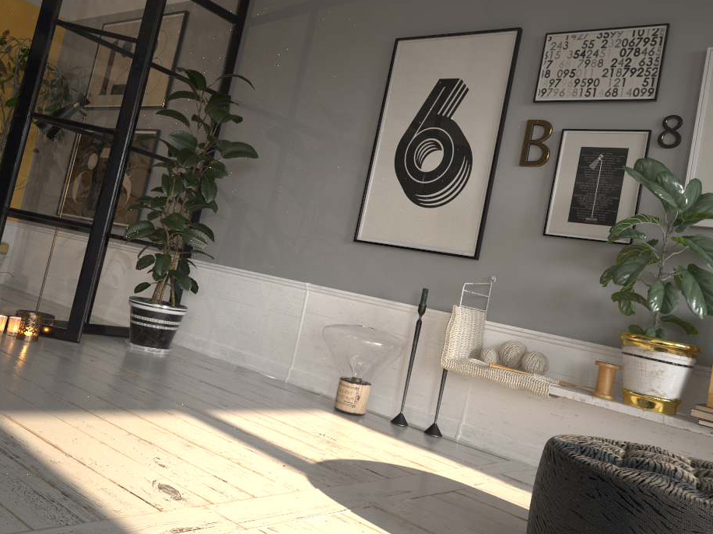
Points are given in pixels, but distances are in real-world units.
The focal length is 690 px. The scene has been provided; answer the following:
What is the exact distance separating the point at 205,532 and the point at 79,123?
117 inches

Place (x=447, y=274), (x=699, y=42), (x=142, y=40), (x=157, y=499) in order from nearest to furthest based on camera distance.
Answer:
1. (x=157, y=499)
2. (x=699, y=42)
3. (x=447, y=274)
4. (x=142, y=40)

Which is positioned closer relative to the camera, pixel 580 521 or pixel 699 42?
pixel 580 521

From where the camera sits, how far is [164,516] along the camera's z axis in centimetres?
165

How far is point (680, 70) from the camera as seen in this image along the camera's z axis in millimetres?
3014

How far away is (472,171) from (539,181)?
371mm

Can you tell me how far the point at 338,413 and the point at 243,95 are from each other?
8.20 feet

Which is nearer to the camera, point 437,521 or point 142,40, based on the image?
point 437,521

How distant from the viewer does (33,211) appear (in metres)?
3.87

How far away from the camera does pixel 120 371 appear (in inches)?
132

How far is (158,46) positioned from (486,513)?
3.60 metres

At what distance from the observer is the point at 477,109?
3.61m

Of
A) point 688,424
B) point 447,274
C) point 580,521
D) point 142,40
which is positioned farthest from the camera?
point 142,40

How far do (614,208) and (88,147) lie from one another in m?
2.84

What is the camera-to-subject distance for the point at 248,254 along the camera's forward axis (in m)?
4.55

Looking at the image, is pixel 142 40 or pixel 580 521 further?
pixel 142 40

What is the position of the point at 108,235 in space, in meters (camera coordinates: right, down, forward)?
(-1.58, -0.20, 4.40)

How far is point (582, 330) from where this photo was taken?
312cm

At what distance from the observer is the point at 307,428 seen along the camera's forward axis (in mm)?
2939

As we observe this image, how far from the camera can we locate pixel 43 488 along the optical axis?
5.48 feet

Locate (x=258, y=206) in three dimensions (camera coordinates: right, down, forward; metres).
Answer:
(-0.65, -0.40, 4.57)

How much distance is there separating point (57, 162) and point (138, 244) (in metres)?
0.86

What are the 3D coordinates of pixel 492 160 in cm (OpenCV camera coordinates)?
(70, -55, 350)
